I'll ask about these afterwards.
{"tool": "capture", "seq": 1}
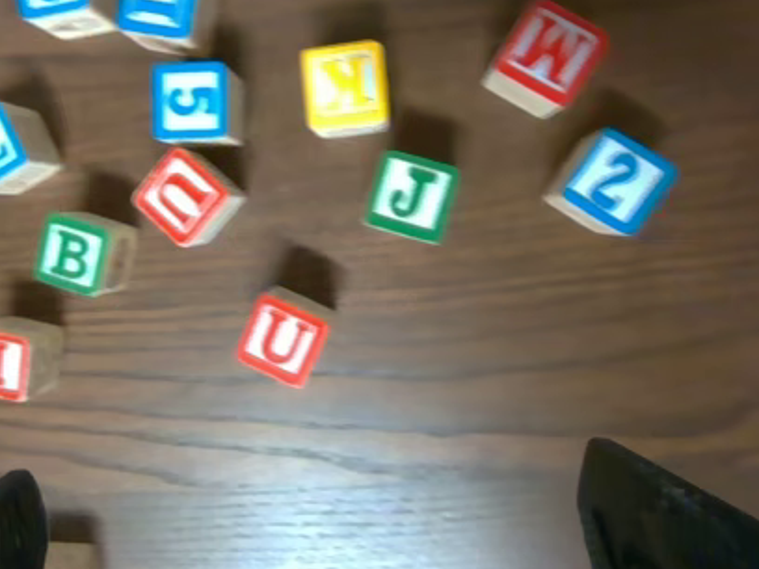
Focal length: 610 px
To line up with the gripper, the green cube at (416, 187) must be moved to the left in this image.
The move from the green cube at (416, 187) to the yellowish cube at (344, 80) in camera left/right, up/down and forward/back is 0.027m left, 0.041m up and 0.000m forward.
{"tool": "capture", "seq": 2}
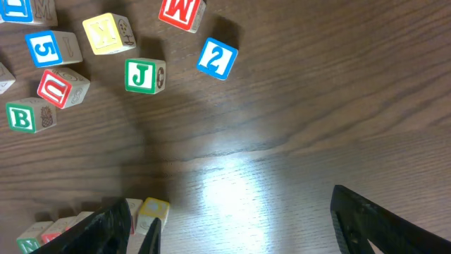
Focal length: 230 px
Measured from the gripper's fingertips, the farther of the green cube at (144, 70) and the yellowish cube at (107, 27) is the yellowish cube.
